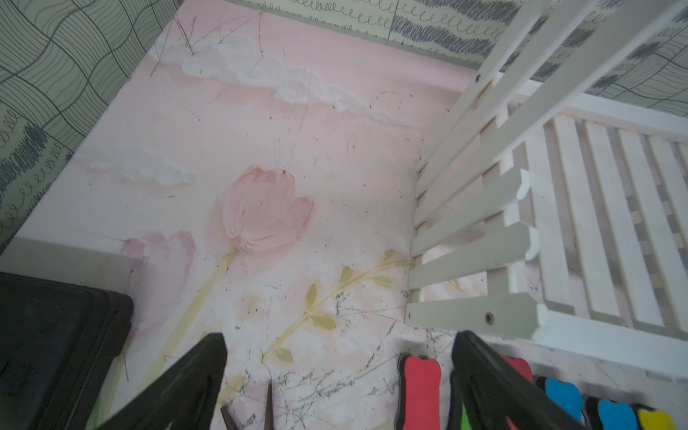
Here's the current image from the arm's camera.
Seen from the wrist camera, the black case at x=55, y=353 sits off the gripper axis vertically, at 80 millimeters down.
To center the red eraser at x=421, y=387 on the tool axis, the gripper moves 78 millimeters right and 159 millimeters down.
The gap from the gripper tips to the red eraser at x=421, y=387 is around 191 millimeters.
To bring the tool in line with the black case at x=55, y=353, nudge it left.
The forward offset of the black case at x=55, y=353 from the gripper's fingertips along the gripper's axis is 50 millimeters.
